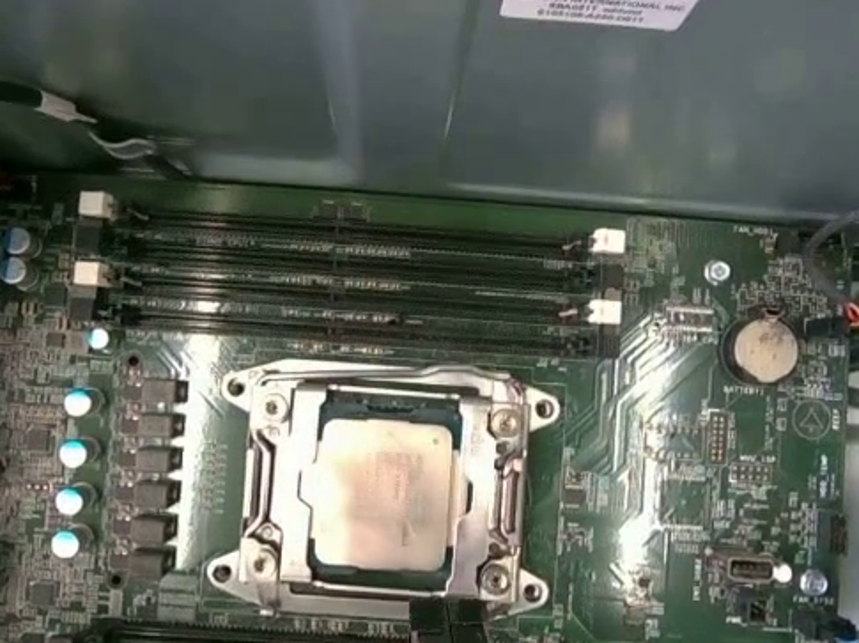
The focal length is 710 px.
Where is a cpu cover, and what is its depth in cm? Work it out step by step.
Position in the image: (505, 493)
Edges: (245, 484), (524, 496)
Size in pixels = sqrt((524 - 245)^2 + (496 - 484)^2) = 279 px
Physical size ≈ 8.3 cm
Distance from the camera = focal length * physical size / size in pixels = 710 * 8.3 / 279 = 21.1 cm
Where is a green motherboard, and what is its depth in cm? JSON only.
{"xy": [677, 459], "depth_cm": 21.6}
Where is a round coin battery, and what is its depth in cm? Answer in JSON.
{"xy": [766, 348], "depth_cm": 21.3}
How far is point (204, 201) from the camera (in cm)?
21.5
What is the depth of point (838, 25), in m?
0.112
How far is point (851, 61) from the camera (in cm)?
12.2
